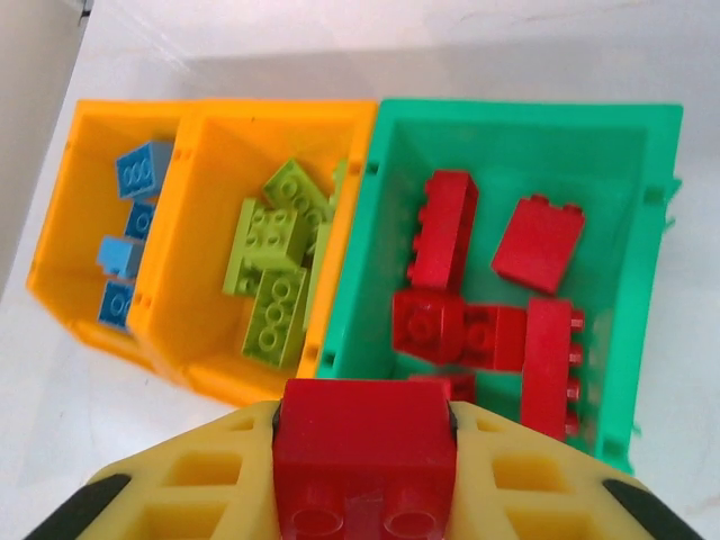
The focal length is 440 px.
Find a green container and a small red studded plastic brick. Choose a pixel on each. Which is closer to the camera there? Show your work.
Green container: pixel (603, 158), depth ~ 18.1 cm
Small red studded plastic brick: pixel (541, 236), depth ~ 21.0 cm
Compare the depths: 18.1 < 21.0
Closer to the camera: green container
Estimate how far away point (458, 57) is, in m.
0.281
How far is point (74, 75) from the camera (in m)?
0.466
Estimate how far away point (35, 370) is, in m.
0.414
